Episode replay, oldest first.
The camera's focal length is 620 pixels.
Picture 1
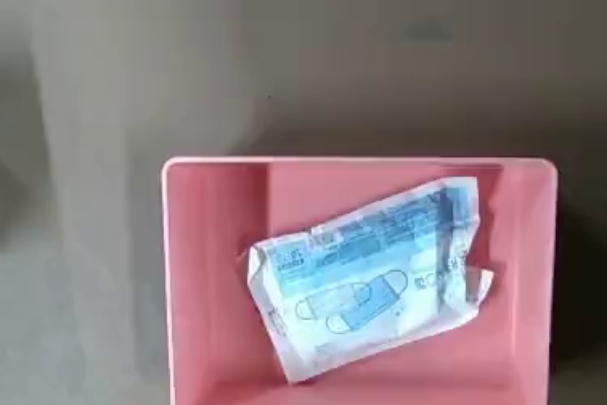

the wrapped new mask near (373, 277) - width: 135 millimetres
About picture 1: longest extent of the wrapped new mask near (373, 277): 212 millimetres
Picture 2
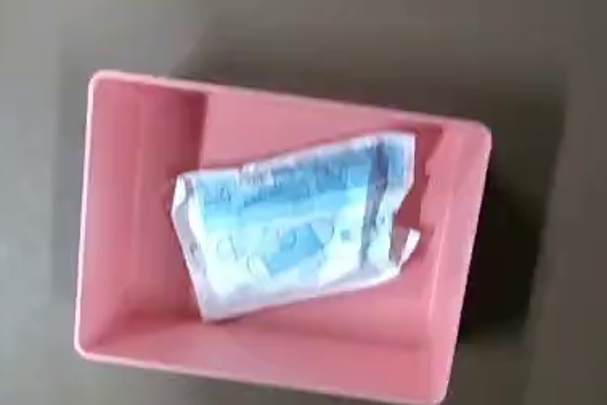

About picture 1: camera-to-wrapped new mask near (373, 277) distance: 586 millimetres
